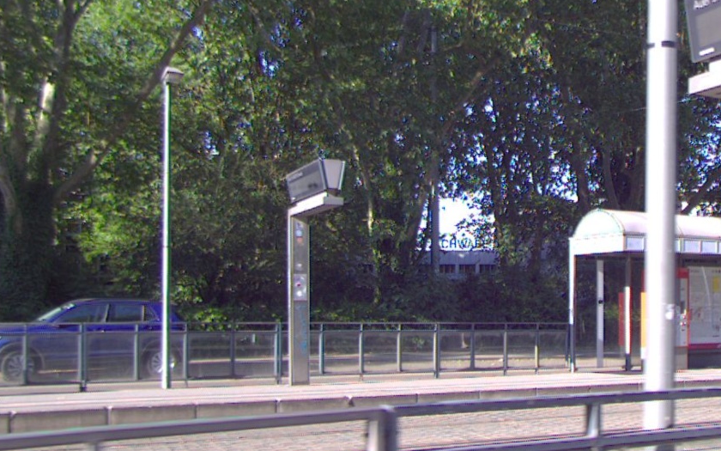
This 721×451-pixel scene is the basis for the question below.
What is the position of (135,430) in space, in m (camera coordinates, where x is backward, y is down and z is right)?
(-10.40, 2.35, -2.61)

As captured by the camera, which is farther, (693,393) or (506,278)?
(506,278)

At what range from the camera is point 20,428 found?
10.2 m

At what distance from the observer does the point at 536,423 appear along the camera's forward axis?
10.4m

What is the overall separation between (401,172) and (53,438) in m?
16.3

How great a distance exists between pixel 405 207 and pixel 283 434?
14731 millimetres

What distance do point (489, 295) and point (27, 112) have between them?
51.1ft

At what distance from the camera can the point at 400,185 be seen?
2476 centimetres

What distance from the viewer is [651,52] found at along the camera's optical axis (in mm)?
2880

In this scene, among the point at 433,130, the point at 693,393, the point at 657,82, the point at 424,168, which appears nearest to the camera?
the point at 693,393

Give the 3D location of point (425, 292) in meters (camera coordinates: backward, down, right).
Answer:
(-28.09, 2.13, 2.20)

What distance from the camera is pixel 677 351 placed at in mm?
16392

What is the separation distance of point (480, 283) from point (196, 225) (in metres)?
10.9

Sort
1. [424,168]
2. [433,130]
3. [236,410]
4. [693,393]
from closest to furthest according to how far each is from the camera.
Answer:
[693,393] → [236,410] → [433,130] → [424,168]

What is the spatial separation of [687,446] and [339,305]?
2517cm

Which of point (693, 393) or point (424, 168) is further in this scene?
point (424, 168)

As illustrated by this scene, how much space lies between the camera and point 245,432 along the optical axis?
1036cm

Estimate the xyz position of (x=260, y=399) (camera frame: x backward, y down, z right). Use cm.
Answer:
(-1109, 215, -126)

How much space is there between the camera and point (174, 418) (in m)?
10.7

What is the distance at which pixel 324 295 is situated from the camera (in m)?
29.7

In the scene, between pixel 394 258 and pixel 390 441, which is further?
pixel 394 258

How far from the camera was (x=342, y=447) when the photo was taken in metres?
9.07

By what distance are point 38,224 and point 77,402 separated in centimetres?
1526
